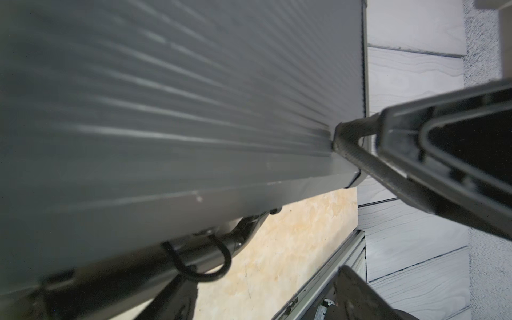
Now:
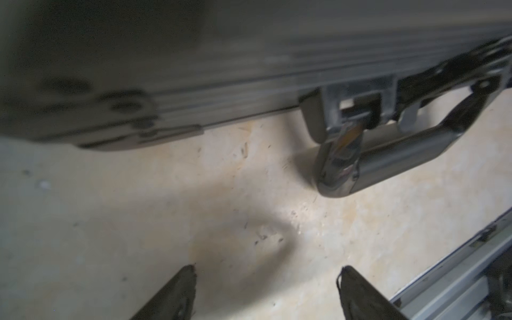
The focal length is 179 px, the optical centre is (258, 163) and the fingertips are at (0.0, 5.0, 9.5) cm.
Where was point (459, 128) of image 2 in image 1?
[241, 239]
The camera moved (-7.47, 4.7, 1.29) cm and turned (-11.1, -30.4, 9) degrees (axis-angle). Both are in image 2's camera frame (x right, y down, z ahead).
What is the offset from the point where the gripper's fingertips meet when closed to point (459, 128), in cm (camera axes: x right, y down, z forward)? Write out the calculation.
Match in image 1: (241, 239)
Lens distortion: small
Without the rotation = (241, 239) rotated by (11.1, 30.4, -9) degrees = (350, 200)
Disparity in x = 350 - 459 = -109 px
Pixels from centre = 350 - 258 = 92 px
Depth = (focal length * move right - pixels from centre * move ahead) / disparity = (179 * (-7.47) - 92 * 1.29) / (-109) = (-1337.13 - 118.68) / (-109) = -1455.81 / (-109) = 13.4 cm
Right of the camera = (x - centre x) * depth / focal length = (459 - 258) * 13.4 / 179 = 15.0 cm
Down from the camera = (y - centre y) * depth / focal length = (128 - 163) * 13.4 / 179 = -2.6 cm
From the fingertips = (right, down, depth) - fingertips = (15.0, -2.6, 13.4) - (0.0, 5.0, 9.5) = (15.0, -7.6, 3.9) cm
Would the fingertips close on that exact spot? no
